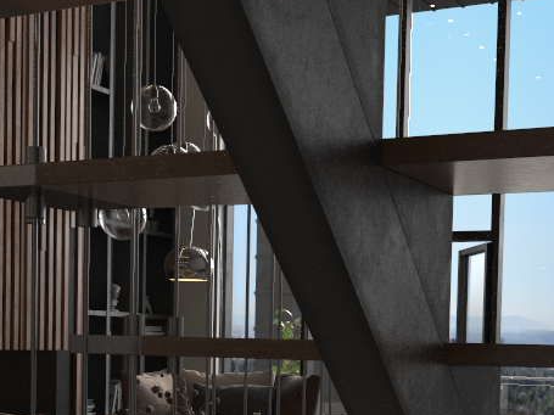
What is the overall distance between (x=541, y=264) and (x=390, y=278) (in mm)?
7630

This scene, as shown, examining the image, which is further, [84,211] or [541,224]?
[541,224]

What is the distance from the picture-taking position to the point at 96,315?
8.99 metres

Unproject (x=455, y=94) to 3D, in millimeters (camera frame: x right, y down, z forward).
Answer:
(1489, -920, 9106)

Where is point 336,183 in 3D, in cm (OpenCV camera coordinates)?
(6, -2, 109)

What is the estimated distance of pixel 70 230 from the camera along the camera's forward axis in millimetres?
8425

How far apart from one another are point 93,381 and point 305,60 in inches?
325

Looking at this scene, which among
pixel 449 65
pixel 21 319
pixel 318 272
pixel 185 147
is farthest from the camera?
pixel 449 65

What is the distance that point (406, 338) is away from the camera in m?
1.25

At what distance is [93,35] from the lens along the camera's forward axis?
30.8 ft

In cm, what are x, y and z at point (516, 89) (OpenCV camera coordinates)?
(194, -94, 886)

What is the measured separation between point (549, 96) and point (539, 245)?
3.86 ft

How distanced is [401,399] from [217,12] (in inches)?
20.2

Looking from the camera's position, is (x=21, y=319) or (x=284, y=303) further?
(x=284, y=303)

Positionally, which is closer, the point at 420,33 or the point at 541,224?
the point at 541,224

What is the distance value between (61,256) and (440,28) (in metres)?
3.66

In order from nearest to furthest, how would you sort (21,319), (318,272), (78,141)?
(318,272) < (21,319) < (78,141)

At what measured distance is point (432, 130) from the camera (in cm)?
916

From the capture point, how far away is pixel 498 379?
157cm

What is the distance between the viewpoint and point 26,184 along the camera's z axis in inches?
56.6

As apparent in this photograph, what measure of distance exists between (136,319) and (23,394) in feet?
22.2

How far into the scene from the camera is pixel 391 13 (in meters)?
9.49

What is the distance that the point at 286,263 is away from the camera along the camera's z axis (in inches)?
44.6
